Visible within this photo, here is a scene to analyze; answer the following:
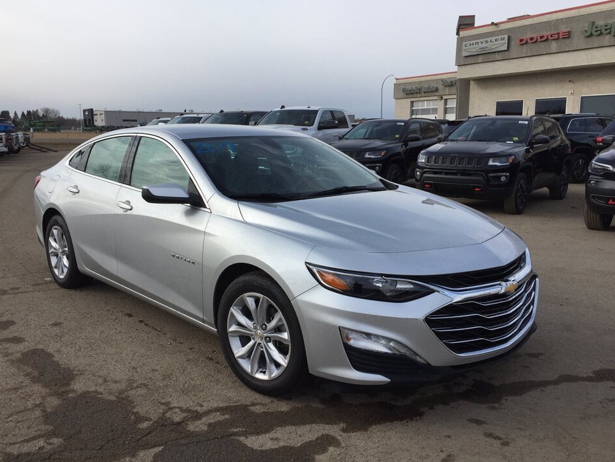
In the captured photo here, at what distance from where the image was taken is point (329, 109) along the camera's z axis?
16407mm

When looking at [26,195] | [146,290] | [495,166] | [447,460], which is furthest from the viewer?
[26,195]

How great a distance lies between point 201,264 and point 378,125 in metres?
10.7

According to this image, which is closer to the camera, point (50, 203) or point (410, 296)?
point (410, 296)

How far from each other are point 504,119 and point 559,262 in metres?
5.21

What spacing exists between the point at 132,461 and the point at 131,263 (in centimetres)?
190

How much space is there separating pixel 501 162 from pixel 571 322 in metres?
5.50

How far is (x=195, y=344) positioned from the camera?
4.37 meters

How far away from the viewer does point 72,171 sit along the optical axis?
5.51 meters

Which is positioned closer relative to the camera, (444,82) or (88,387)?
(88,387)

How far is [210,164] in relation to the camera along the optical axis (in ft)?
13.4

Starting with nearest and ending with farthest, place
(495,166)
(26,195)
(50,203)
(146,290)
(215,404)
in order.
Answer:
(215,404) → (146,290) → (50,203) → (495,166) → (26,195)

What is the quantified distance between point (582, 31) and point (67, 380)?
30.4 metres

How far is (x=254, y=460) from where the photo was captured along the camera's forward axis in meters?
2.87

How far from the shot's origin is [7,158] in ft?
91.8

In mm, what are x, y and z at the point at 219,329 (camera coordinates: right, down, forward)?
(-568, 633, 3709)

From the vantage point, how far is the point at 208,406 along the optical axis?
3423 mm

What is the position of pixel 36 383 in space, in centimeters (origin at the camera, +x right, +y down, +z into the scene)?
(-174, 98, 370)

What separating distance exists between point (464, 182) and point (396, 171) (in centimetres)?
298

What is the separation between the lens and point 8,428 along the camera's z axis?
315 cm

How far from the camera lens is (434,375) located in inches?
120

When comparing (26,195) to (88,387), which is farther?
(26,195)

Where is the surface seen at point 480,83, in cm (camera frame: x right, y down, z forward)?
(1051, -896, 3468)
